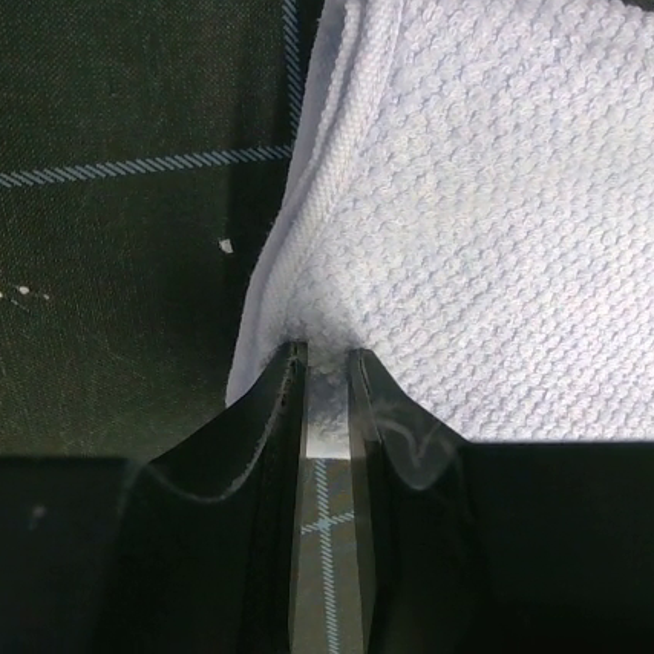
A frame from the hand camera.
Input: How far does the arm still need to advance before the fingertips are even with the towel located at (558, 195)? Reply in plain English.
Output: Ignoring sideways offset, the towel located at (558, 195) is ahead of the fingertips along the gripper's pointing direction by 0.036 metres.
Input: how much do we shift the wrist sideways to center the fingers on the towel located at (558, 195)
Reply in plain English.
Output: Taken left-right from the claw, the towel located at (558, 195) is located 0.060 metres right.
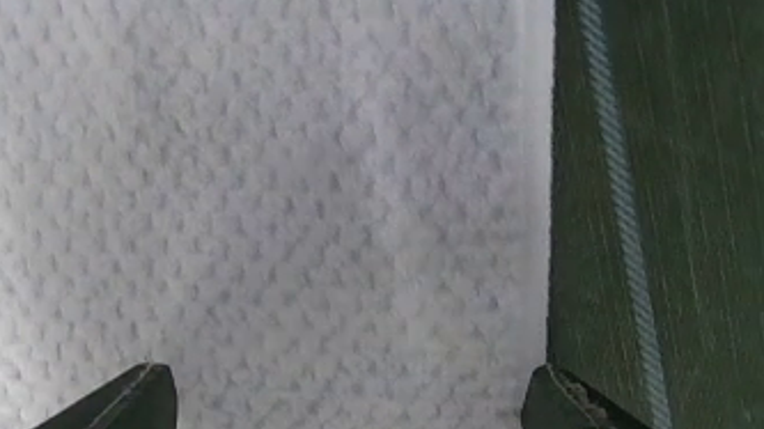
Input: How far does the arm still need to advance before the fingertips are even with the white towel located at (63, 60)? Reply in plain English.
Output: Ignoring sideways offset, the white towel located at (63, 60) is ahead of the fingertips along the gripper's pointing direction by 0.041 metres.
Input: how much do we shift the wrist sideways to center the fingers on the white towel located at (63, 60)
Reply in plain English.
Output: Taken left-right from the claw, the white towel located at (63, 60) is located 0.047 metres left.
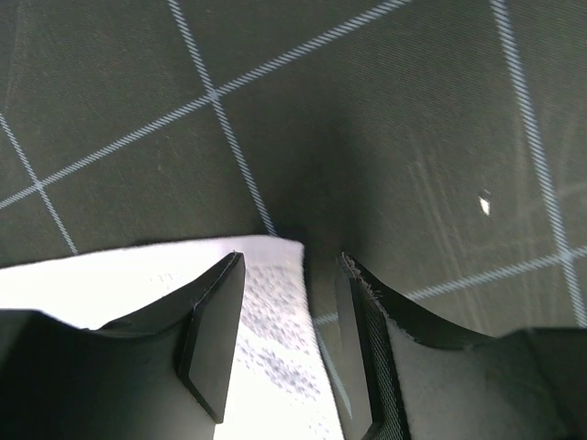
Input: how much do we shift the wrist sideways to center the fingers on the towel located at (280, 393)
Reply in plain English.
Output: Taken left-right from the claw, the towel located at (280, 393) is located 0.004 metres left.
